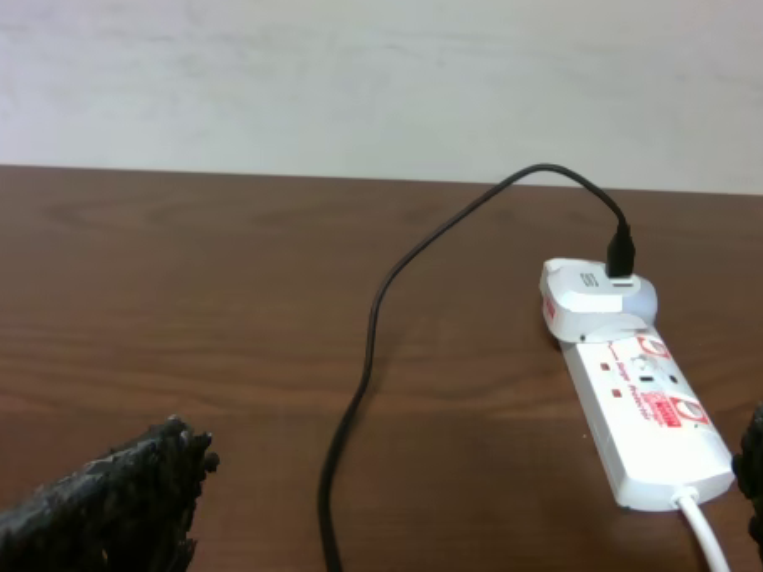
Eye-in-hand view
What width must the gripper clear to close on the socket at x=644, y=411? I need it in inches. 2.5 in
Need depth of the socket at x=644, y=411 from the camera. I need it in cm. 29.4 cm
